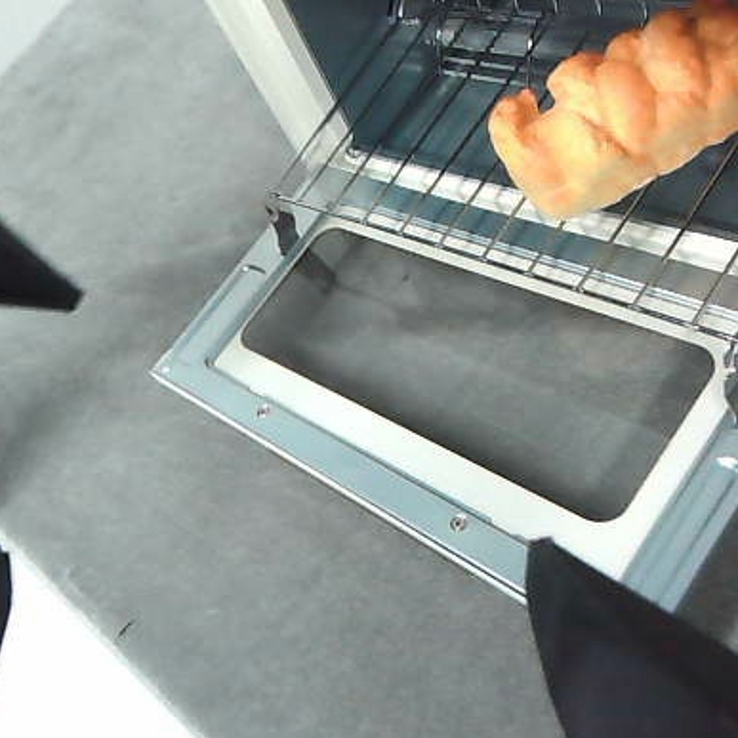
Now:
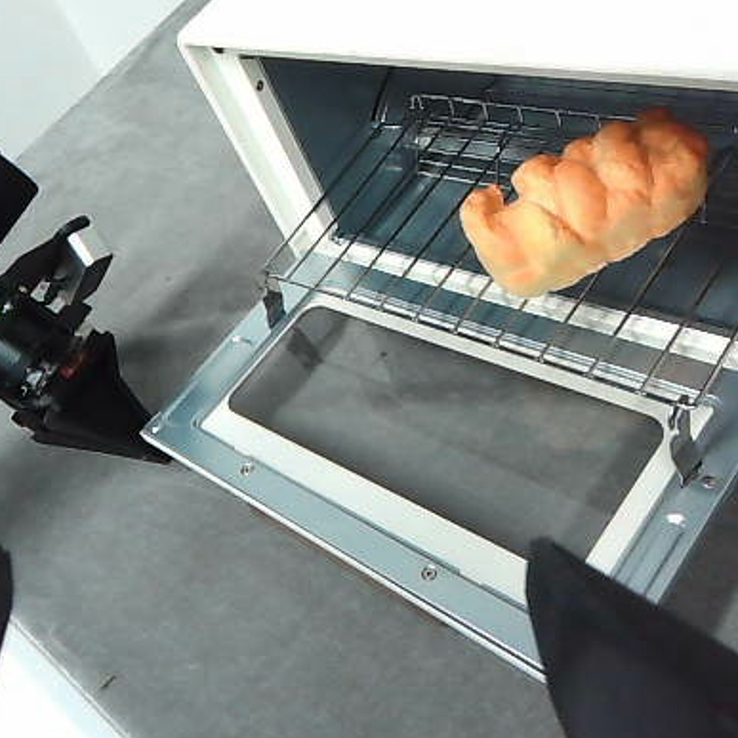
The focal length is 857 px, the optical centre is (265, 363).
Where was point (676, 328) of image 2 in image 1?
[735, 247]
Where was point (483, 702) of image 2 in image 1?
[516, 652]
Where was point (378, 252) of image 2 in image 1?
[399, 166]
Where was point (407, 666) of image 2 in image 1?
[435, 613]
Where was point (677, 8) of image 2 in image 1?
out of view
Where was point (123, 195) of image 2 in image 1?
[122, 106]
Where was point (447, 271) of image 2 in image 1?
[475, 186]
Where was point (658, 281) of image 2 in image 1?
[715, 193]
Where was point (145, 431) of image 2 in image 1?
[156, 371]
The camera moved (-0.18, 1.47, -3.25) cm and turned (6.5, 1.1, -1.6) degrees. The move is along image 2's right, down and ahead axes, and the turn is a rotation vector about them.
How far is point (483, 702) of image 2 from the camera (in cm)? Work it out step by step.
In image 1: (516, 652)
Lens distortion: small
Corrected for the turn = (516, 652) rotated by (-6.5, -1.1, 1.6) degrees = (500, 770)
Disparity in y = 770 - 702 = 68 px
Pixels from centre = 770 - 363 = 407 px
Depth = (focal length × move down - pixels from centre × move ahead) / disparity = (857 × 1.47 - 407 × (-3.25)) / 68 = (1259.79 - (-1322.75)) / 68 = 2582.54 / 68 = 38.0 cm
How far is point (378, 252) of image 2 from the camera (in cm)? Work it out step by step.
In image 1: (399, 166)
Lens distortion: small
Corrected for the turn = (399, 166) rotated by (-6.5, -1.1, 1.6) degrees = (384, 270)
Disparity in y = 270 - 252 = 18 px
Pixels from centre = 270 - 363 = -93 px
Depth = (focal length × move down - pixels from centre × move ahead) / disparity = (857 × 1.47 - (-93) × (-3.25)) / 18 = (1259.79 - 302.25) / 18 = 957.54 / 18 = 53.2 cm
